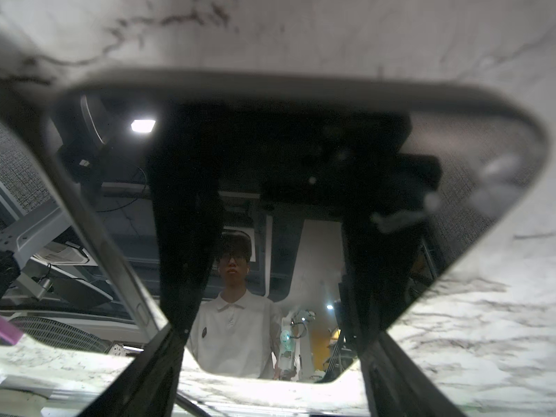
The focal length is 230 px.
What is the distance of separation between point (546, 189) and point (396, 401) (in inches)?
2.74

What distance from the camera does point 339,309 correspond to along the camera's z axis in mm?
103

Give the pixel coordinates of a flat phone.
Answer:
(468, 162)

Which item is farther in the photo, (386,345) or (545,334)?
(545,334)

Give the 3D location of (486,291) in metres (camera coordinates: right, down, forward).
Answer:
(0.083, 0.031, 0.097)

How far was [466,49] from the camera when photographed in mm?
46

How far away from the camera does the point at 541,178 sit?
64 millimetres

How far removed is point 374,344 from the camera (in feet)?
0.276

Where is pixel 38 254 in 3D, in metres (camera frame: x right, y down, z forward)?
(-0.098, 0.018, 0.092)

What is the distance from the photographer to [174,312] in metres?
0.083

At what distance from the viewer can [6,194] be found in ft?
0.245

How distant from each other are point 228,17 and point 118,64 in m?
0.026

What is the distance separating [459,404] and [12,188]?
0.308 m

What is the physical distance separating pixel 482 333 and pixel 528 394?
114 mm

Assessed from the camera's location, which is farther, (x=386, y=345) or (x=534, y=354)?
(x=534, y=354)

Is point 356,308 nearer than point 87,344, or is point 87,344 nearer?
point 356,308

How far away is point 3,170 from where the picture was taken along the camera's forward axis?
0.069m

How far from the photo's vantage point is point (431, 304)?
0.104 meters
